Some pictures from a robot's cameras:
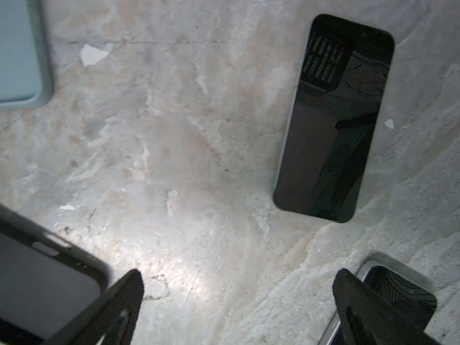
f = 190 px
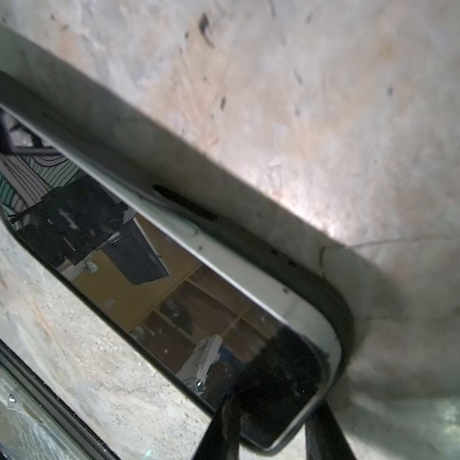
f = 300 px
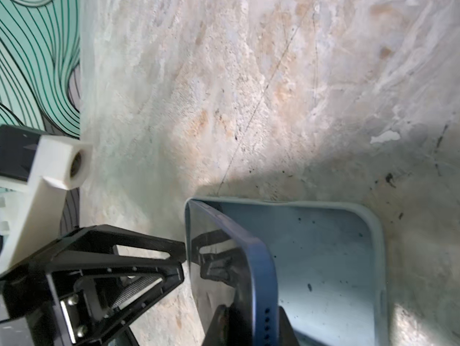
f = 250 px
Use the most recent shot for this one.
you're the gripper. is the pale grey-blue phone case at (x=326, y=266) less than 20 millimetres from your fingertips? No.
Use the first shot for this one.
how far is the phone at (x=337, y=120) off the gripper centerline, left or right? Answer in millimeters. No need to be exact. right 83
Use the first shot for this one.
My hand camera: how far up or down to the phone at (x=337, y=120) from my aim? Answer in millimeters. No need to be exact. up 51
